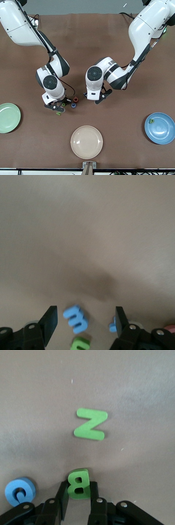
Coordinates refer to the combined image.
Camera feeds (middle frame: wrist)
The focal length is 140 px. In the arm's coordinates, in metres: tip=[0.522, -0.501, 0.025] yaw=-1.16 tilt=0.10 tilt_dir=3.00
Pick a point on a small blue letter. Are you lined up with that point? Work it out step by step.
Small blue letter: at (112, 326)
Spot straight below the gripper: (88, 304)
Gap right in the picture ~ 0.032 m
Gap up in the picture ~ -0.028 m
Picture right, in the arm's axes = (cos(yaw), sin(yaw)) = (cos(-1.16), sin(-1.16)) = (0.399, -0.917)
Picture up, in the arm's axes = (-sin(yaw), cos(yaw)) = (0.917, 0.399)
Move = gap right * picture right + gap up * picture up = 0.032 * (0.399, -0.917) + (-0.028) * (0.917, 0.399) = (-0.013, -0.041) m
New position = tip + move = (0.522, -0.501) + (-0.013, -0.041) = (0.509, -0.542) m
Distance to move = sqrt((-0.013)**2 + (-0.041)**2) = 0.043 m
Lined up (within 0.02 m)? 0.043 >= 0.02, so no
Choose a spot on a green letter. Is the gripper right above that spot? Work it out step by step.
Green letter: at (80, 344)
Spot straight below the gripper: (88, 304)
Gap right in the picture ~ -0.013 m
Gap up in the picture ~ -0.057 m
Picture right, in the arm's axes = (cos(yaw), sin(yaw)) = (cos(-1.16), sin(-1.16)) = (0.399, -0.917)
Picture up, in the arm's axes = (-sin(yaw), cos(yaw)) = (0.917, 0.399)
Move = gap right * picture right + gap up * picture up = -0.013 * (0.399, -0.917) + (-0.057) * (0.917, 0.399) = (-0.057, -0.011) m
New position = tip + move = (0.522, -0.501) + (-0.057, -0.011) = (0.465, -0.512) m
Distance to move = sqrt((-0.057)**2 + (-0.011)**2) = 0.058 m
Lined up (within 0.02 m)? 0.058 >= 0.02, so no
